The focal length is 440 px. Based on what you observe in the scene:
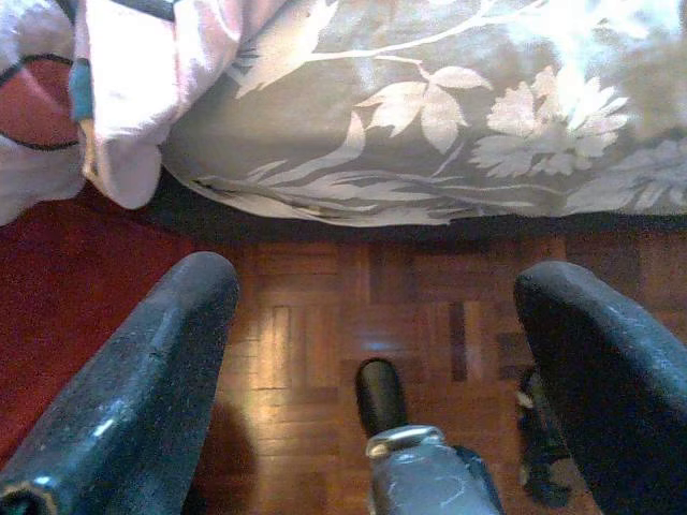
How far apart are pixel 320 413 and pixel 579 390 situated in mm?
641

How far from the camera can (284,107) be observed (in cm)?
30.3

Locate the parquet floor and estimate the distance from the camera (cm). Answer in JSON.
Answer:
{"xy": [321, 323], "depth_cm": 68.4}

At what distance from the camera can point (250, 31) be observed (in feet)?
0.840

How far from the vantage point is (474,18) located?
292 millimetres

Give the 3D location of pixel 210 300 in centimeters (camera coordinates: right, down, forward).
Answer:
(-2.6, 0.8, 8.2)

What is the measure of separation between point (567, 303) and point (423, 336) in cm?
63.1

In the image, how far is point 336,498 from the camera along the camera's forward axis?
26.48 inches

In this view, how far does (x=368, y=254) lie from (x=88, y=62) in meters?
0.512

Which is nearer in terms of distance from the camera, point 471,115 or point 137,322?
point 137,322

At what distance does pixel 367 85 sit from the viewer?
0.298m

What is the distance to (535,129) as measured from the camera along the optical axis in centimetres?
32.9

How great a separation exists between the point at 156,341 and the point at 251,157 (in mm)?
300

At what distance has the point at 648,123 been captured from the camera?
333 millimetres

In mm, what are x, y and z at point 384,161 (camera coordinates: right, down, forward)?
(33, -79, 358)

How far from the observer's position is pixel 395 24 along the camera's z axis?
287mm

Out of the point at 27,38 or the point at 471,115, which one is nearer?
the point at 27,38

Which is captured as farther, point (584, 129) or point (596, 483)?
point (584, 129)
